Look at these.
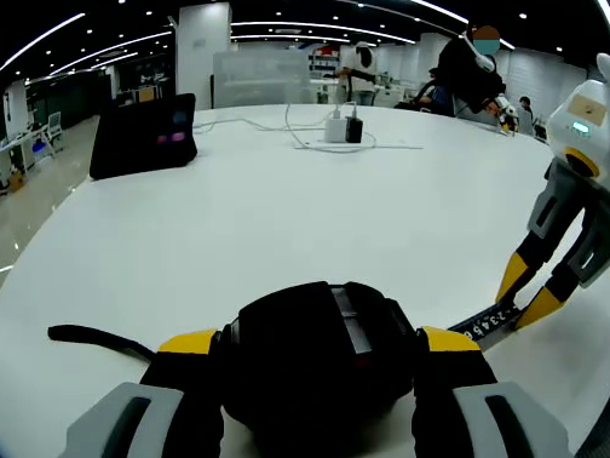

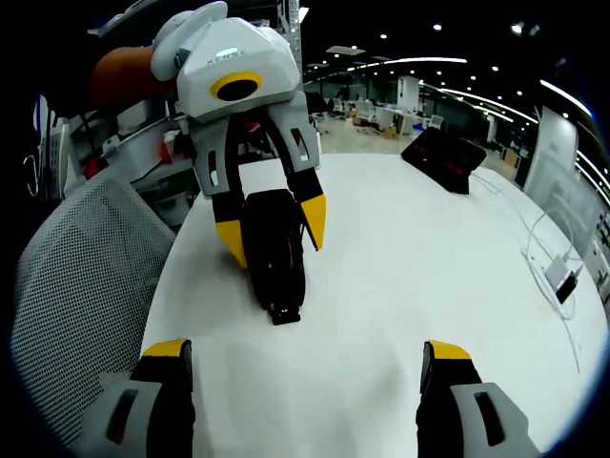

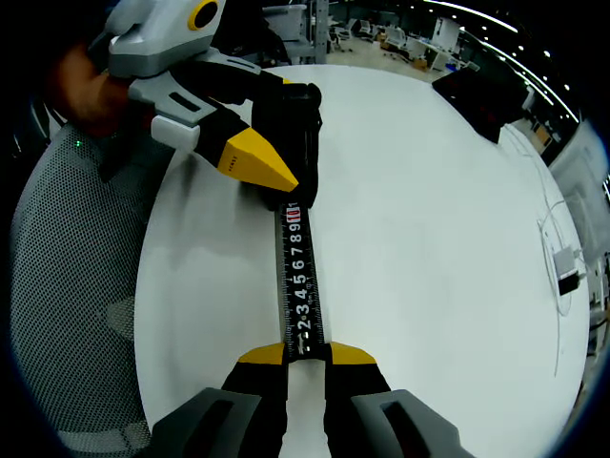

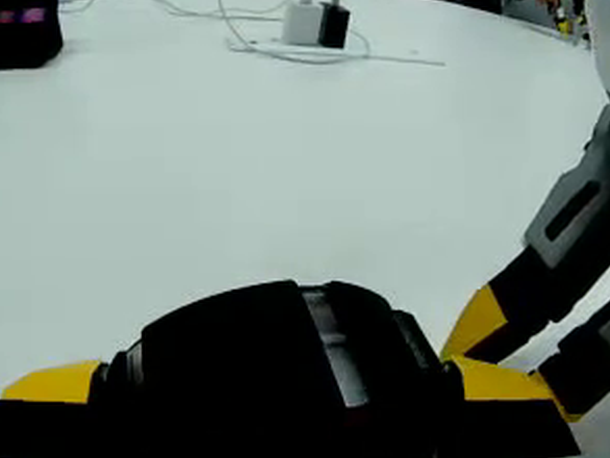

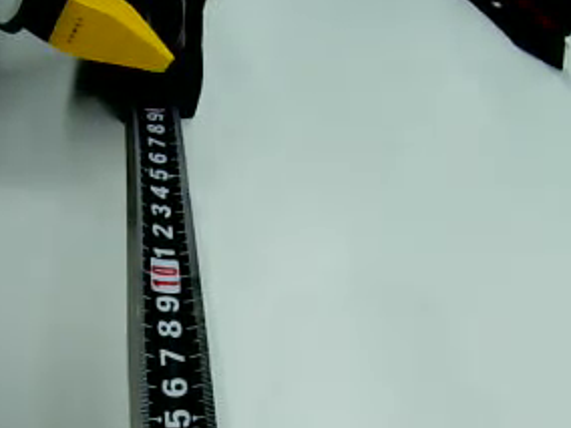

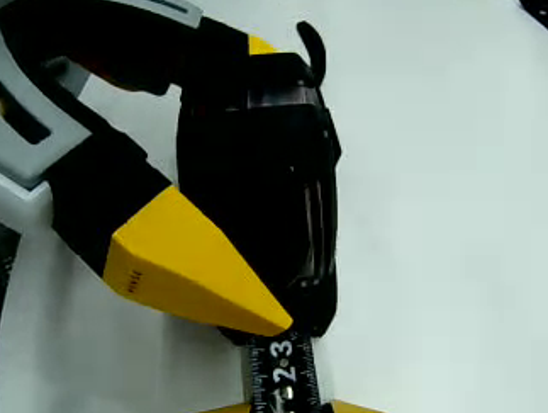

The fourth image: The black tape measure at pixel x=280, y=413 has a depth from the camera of 8cm.
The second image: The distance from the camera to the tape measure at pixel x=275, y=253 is 15cm.
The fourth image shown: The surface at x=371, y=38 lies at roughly 63cm from the camera.
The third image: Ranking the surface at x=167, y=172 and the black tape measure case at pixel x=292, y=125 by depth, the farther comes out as the surface at x=167, y=172.
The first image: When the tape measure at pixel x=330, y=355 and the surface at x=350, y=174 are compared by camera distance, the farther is the surface at x=350, y=174.
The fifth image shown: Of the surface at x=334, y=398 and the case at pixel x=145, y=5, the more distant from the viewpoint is the case at pixel x=145, y=5.
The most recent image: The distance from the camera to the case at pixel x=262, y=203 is 9cm.
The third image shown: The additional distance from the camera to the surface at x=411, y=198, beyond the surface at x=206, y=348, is 5cm.
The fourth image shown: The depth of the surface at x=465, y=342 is 16cm.
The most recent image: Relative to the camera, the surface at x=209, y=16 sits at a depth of 33cm.
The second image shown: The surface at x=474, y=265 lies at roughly 20cm from the camera.
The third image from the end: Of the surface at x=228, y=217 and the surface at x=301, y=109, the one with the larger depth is the surface at x=301, y=109.
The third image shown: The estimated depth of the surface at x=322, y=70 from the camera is 31cm.
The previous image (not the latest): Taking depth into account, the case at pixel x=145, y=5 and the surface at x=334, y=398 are 18cm apart.
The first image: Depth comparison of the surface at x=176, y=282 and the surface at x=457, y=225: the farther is the surface at x=457, y=225.
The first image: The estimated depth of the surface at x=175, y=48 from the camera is 372cm.
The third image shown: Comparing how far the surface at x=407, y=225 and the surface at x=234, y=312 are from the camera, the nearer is the surface at x=234, y=312.
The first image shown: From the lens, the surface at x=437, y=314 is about 18cm away.
